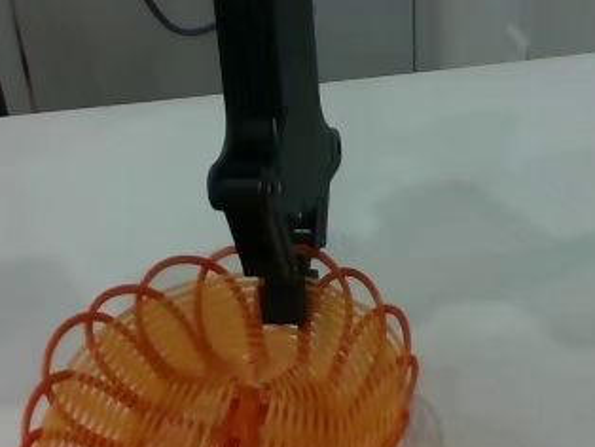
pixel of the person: Not visible
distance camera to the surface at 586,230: 0.615 meters
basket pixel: 218,438
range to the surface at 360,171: 0.678 meters
